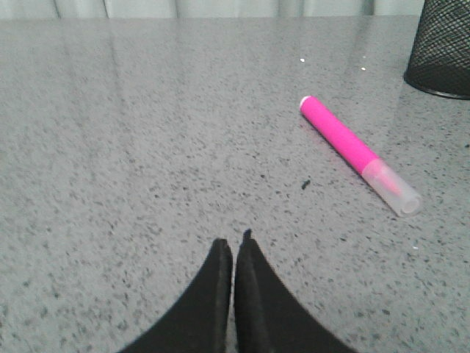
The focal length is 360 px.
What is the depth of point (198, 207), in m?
0.204
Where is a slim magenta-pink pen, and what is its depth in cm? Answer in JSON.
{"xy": [402, 198], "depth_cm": 19.4}
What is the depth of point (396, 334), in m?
0.143
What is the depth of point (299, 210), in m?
0.202
